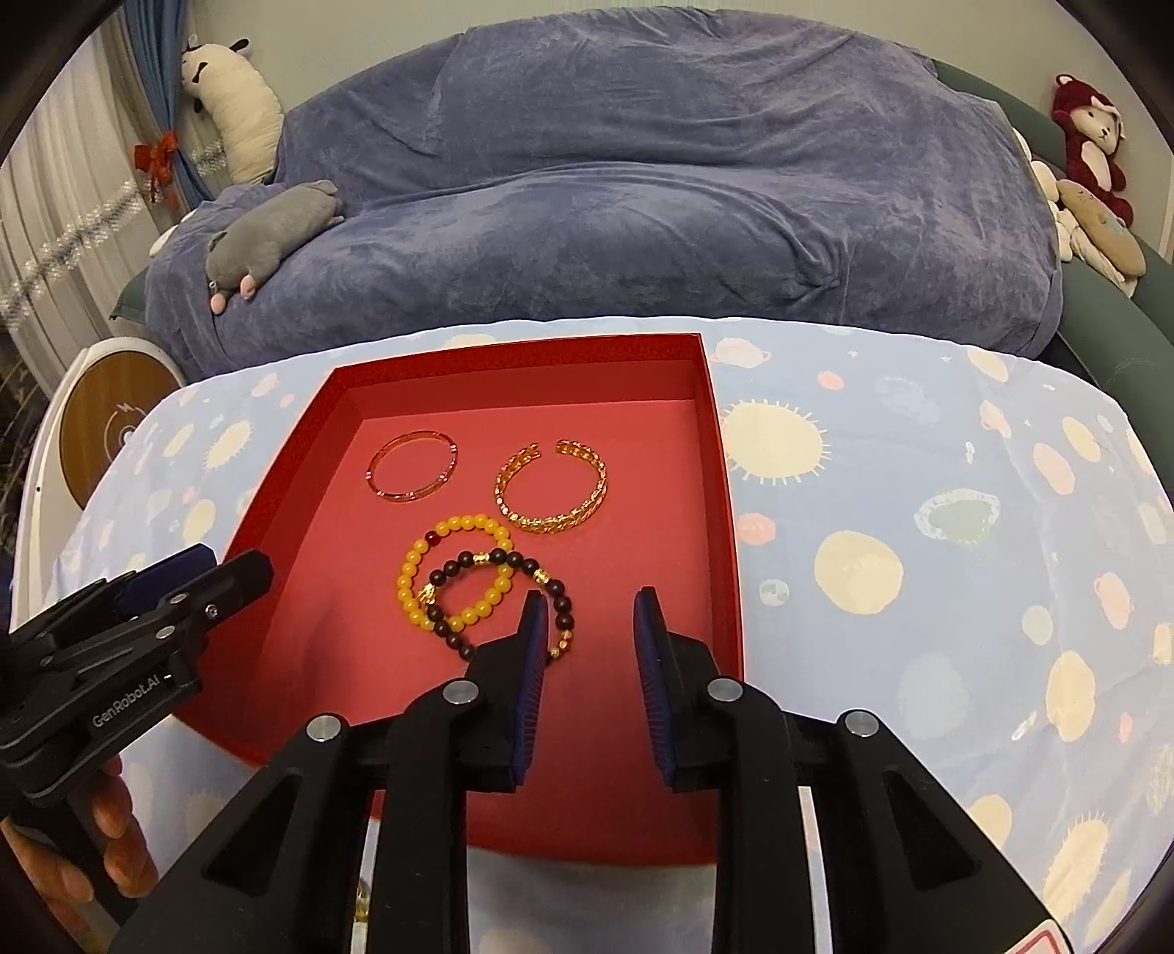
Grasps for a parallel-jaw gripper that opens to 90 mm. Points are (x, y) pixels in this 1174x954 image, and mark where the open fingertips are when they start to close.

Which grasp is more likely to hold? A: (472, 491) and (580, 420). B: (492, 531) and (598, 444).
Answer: B

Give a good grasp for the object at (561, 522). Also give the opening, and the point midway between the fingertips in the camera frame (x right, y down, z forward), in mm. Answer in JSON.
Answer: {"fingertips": [[478, 510], [623, 466]], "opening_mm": 80, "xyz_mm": [-20, -3, 240]}

